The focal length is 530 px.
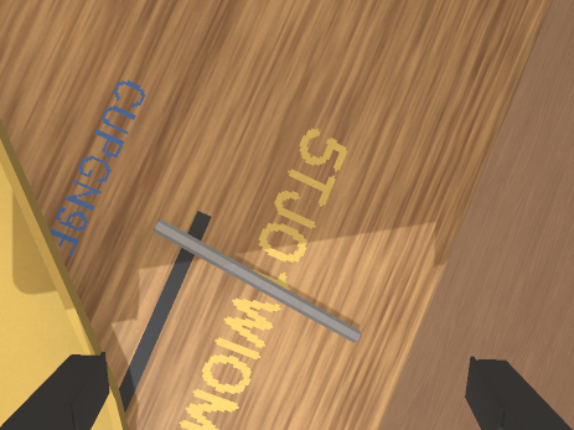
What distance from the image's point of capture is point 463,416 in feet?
3.380

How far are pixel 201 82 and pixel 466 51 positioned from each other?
0.085 metres

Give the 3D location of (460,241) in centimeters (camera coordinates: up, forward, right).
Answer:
(-5.0, 102.6, 33.4)

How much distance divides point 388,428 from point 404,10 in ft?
3.158

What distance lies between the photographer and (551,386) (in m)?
1.076

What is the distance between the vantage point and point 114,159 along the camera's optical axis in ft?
0.477

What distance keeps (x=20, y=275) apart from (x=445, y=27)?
14.5 cm

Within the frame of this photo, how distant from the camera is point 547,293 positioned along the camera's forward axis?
1.072m

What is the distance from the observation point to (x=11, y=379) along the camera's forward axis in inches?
5.38

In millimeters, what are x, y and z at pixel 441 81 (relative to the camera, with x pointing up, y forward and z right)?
(42, 168, 49)

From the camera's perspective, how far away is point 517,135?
1.053 meters

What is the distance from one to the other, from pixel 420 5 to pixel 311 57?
40 mm

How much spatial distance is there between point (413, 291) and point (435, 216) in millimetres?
25

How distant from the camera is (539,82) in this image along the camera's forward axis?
3.491 feet

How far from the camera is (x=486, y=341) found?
104.1 cm

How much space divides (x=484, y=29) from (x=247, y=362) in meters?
0.128

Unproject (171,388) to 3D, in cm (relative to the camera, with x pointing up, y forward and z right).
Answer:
(-4.9, 14.9, -3.3)

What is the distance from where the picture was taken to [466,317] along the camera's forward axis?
1.030m
